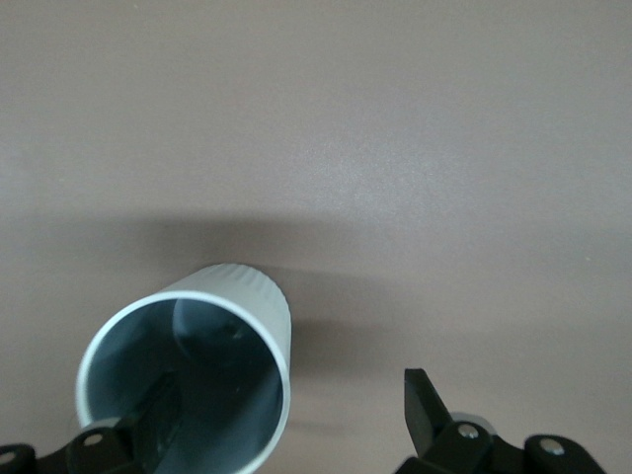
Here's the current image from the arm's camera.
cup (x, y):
(197, 375)
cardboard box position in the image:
not in this picture
